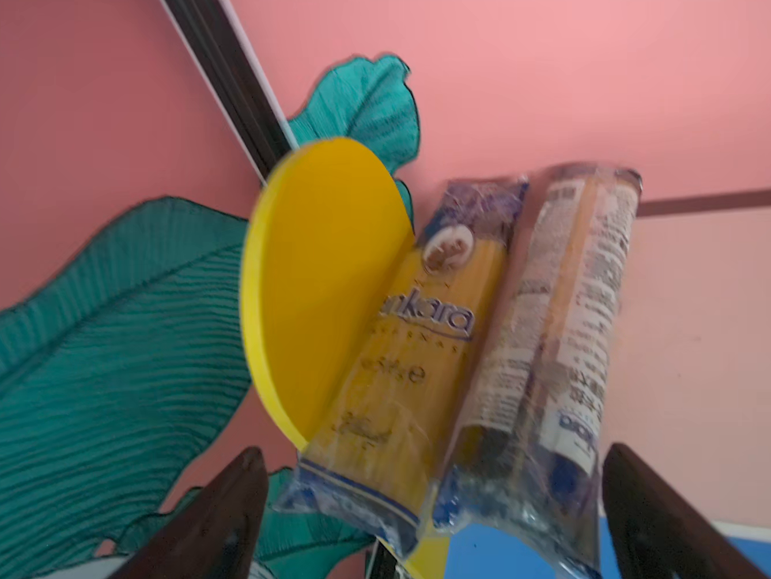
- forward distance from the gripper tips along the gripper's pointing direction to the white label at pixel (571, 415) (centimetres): 6
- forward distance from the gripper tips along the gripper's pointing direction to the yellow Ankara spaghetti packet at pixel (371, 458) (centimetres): 6
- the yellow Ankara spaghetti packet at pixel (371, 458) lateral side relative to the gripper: left
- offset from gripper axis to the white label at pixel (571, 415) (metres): 0.06 to the right / 0.06 down
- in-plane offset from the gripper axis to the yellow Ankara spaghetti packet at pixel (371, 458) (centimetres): 3 to the left / 8 down
